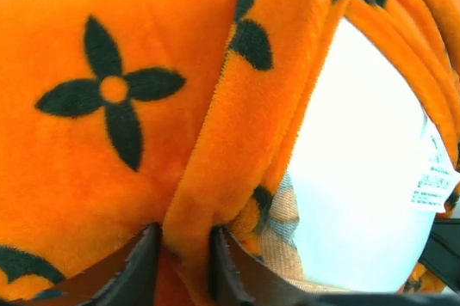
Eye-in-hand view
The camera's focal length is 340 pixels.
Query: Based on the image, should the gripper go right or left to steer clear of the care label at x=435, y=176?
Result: Left
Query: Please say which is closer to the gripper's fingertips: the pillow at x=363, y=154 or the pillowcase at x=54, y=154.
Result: The pillowcase
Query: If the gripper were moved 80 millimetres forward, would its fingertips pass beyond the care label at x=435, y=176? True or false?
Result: True
